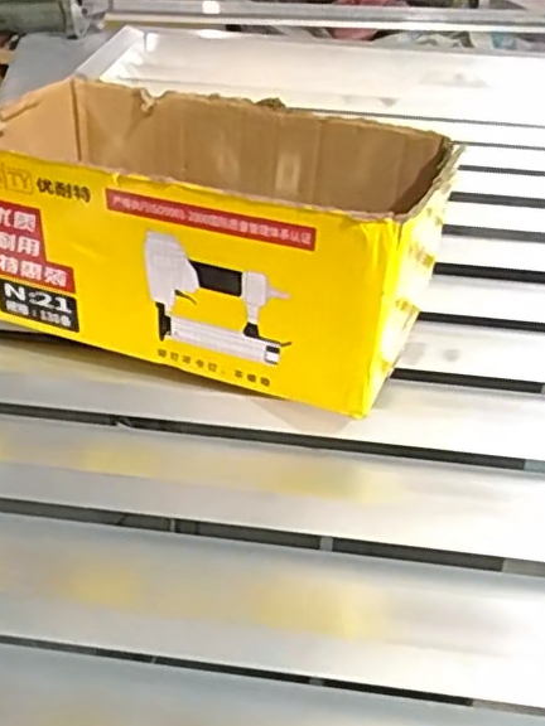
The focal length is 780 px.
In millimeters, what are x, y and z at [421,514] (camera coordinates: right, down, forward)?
(77, 79, 411)

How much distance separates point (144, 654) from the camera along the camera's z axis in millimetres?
344

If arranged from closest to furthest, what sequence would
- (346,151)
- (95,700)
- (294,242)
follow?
(95,700), (294,242), (346,151)

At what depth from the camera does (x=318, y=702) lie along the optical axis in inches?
13.40

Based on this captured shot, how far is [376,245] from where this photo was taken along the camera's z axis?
14.88 inches

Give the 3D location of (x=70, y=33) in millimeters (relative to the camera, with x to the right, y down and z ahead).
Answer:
(-329, -537, 1242)

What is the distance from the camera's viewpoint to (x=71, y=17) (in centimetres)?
123.1

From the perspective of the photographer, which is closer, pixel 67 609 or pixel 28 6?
pixel 67 609

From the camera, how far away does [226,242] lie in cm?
40.5

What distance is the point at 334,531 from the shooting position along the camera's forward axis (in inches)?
15.69

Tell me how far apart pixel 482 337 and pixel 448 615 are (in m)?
0.241

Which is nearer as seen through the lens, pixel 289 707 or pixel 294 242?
pixel 289 707

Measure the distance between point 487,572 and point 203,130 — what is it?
0.340 metres

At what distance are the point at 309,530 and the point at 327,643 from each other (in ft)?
0.242

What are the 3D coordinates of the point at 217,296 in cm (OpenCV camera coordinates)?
(-3.0, -3.6, 42.6)

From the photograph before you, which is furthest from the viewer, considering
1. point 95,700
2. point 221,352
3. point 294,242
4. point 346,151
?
point 346,151

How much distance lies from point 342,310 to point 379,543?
0.392 feet

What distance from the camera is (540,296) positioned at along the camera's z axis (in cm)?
66.1

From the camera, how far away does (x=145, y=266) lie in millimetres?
434

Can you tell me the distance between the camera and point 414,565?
0.402 m

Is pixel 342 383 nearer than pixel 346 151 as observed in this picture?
Yes

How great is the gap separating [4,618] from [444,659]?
0.192m

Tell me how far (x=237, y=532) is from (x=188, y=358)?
4.23 inches
